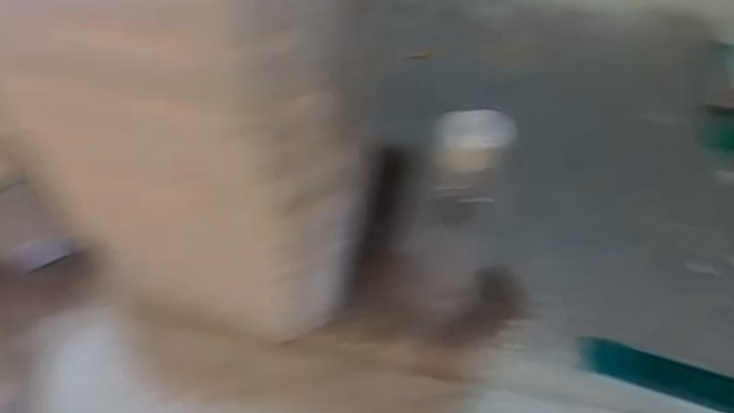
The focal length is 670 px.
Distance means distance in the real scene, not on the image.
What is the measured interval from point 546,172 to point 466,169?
1.182 feet

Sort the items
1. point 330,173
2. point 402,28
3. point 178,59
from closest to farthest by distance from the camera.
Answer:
1. point 178,59
2. point 330,173
3. point 402,28

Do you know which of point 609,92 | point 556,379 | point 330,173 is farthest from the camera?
point 609,92

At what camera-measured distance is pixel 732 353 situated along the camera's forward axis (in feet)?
1.965

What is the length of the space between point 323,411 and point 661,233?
353 mm

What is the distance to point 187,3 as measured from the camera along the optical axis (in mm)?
214

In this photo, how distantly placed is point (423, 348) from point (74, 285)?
0.973 feet

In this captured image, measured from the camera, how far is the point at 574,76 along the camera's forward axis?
727mm

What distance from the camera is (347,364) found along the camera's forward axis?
0.520 meters

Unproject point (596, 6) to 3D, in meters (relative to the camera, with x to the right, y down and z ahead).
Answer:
(0.237, -0.210, 0.703)

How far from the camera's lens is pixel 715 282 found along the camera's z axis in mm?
606

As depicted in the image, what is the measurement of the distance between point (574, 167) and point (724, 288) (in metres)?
0.180

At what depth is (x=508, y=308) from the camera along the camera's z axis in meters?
0.561

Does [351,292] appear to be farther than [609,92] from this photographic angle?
No

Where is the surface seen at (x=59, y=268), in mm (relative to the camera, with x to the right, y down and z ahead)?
(-264, 53, 557)

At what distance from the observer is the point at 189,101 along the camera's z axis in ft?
0.903

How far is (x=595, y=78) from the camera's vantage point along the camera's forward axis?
706mm

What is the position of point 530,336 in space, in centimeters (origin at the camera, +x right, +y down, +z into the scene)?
(12.3, 9.8, 54.1)

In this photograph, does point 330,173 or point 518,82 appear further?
point 518,82

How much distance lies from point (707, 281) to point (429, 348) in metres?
0.257

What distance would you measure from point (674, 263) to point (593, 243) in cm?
8.3

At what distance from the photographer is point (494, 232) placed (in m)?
0.566

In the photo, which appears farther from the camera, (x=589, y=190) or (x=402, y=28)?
(x=402, y=28)
